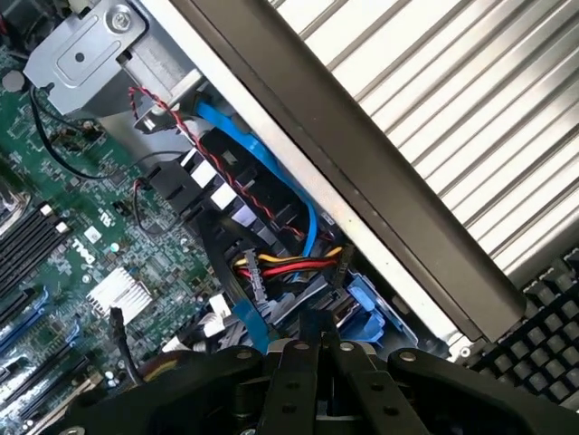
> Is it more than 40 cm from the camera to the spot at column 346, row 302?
nope
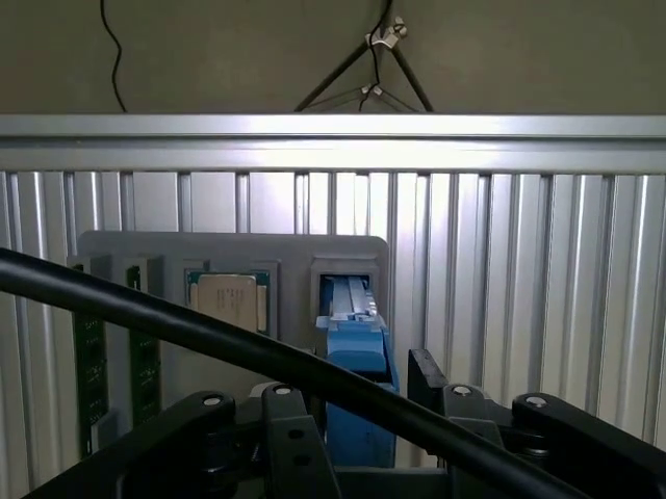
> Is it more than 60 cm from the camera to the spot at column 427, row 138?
nope
